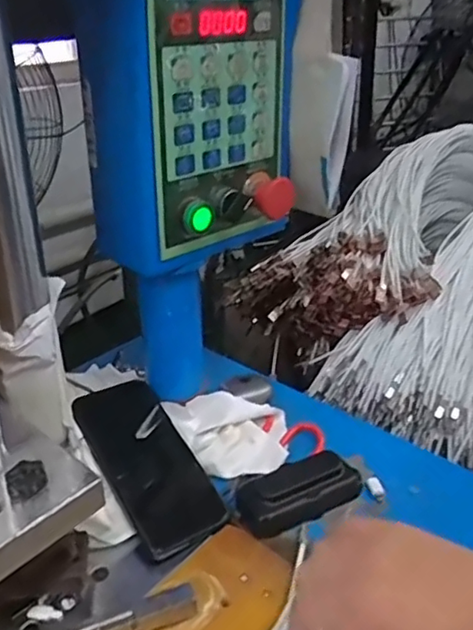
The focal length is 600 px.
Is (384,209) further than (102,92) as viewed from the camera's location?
Yes

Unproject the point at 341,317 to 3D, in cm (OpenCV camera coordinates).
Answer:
(13.5, 0.3, 77.8)

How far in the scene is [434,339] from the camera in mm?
716

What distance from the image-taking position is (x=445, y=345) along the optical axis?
0.71m

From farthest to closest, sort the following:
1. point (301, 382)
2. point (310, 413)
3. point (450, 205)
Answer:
point (450, 205) > point (301, 382) > point (310, 413)

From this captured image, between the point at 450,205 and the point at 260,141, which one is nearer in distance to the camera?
the point at 260,141

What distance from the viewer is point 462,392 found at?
0.71 m

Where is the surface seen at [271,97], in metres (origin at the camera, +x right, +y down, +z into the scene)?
(0.032, -0.194, 0.520)

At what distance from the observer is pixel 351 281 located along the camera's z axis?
0.75 metres

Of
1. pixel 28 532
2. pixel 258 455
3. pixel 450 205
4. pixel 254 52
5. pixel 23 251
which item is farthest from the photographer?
pixel 450 205

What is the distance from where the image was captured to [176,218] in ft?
1.60

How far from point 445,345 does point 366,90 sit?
1.05 metres

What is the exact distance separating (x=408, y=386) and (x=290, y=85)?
0.36 m

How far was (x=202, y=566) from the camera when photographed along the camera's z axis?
0.47 metres

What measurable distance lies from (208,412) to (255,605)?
185mm

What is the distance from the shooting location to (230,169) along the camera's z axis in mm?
517

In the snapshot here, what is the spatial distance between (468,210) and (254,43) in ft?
2.00

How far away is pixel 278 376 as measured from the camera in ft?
2.90

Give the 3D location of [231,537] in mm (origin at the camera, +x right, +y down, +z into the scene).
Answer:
(-4, 177, 494)

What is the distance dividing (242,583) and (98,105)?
0.39 meters

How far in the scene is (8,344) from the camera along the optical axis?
1.434 ft

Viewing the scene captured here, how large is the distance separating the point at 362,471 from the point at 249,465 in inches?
3.94

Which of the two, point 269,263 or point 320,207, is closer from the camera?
point 320,207
